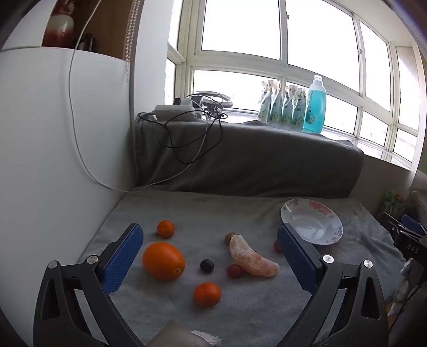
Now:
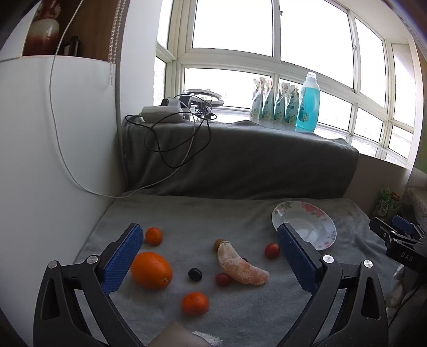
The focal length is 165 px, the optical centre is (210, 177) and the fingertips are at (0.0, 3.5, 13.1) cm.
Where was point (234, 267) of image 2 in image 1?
[246, 258]
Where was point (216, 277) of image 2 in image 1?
[227, 269]
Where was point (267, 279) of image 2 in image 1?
[277, 271]
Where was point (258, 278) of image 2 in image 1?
[269, 269]
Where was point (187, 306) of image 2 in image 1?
[199, 296]
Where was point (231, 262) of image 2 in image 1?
[243, 254]
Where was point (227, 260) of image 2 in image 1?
[239, 251]
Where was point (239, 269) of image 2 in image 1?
[250, 260]
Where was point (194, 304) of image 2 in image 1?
[208, 294]
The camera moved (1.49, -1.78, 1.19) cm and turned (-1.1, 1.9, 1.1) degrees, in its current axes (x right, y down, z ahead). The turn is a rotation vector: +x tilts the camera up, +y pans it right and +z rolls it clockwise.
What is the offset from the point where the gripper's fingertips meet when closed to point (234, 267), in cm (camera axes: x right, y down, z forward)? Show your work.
In image 1: (246, 258)
Lens distortion: too large to triangulate
Depth ≈ 23.9 cm
Right of the camera ≈ 4.0 cm
Down from the camera ≈ 14.8 cm
Offset = (right, down, depth) − fingertips = (4.0, 14.8, 23.9) − (0.0, 3.5, 13.1) = (4.0, 11.3, 10.8) cm
Is that point where the fingertips would close? no
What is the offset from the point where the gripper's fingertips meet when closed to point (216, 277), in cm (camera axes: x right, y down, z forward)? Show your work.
In image 1: (227, 269)
Lens distortion: too large to triangulate
Depth ≈ 23.9 cm
Right of the camera ≈ 1.0 cm
Down from the camera ≈ 16.8 cm
Offset = (right, down, depth) − fingertips = (1.0, 16.8, 23.9) − (0.0, 3.5, 13.1) = (1.0, 13.3, 10.8) cm
Is that point where the fingertips would close? no
